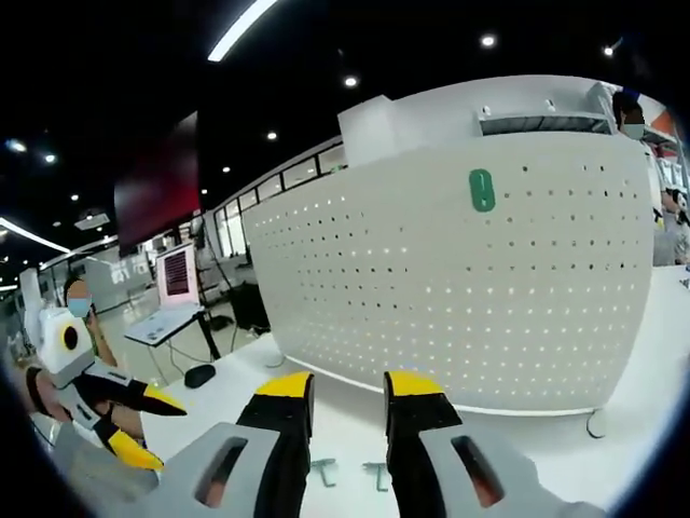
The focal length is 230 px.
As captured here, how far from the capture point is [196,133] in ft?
1.598

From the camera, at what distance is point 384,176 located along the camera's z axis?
10.29 inches

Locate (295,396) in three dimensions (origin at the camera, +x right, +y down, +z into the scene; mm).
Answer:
(-21, 51, 78)

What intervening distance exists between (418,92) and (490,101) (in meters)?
0.902

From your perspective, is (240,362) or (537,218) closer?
(537,218)

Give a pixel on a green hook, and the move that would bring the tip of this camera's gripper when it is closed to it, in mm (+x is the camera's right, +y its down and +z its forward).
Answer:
[482, 189], offset (128, -136, 71)

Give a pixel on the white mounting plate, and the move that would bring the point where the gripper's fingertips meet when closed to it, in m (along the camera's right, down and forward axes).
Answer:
[464, 297], offset (0.125, -0.020, 0.115)

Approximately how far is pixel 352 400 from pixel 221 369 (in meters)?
0.373

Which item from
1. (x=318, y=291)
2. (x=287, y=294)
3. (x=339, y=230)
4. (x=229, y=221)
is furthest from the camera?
(x=229, y=221)

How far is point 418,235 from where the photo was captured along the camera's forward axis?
0.258 meters

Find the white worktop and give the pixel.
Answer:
(636,464)

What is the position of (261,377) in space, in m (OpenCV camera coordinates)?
(-0.204, 0.258, 0.462)

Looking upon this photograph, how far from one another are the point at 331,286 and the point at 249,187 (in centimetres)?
567.6

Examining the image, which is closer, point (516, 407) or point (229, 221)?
point (516, 407)

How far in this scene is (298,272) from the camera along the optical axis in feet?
1.339

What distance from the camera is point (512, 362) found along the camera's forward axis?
218mm

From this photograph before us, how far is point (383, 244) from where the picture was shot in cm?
29.0

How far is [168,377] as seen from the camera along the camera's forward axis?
1.603 metres

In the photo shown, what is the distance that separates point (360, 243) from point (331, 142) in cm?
387.5

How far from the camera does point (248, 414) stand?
61mm
